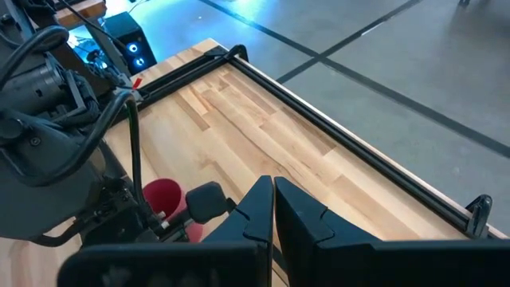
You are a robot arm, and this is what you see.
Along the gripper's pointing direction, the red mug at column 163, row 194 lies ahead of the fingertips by 27 centimetres.
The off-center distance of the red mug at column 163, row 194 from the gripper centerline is 16 centimetres to the left.
